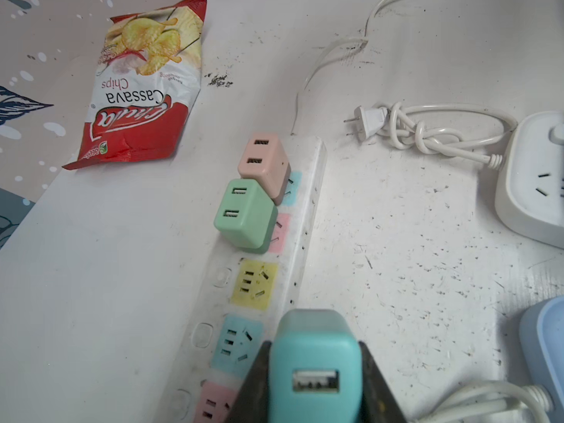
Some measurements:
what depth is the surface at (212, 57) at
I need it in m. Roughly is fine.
0.46

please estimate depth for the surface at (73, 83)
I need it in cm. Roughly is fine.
50

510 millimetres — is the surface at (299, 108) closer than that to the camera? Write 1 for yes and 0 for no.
1

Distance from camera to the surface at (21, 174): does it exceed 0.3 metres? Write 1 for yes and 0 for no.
1

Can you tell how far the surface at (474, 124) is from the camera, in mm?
232

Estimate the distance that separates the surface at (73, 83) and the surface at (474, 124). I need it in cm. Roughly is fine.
62

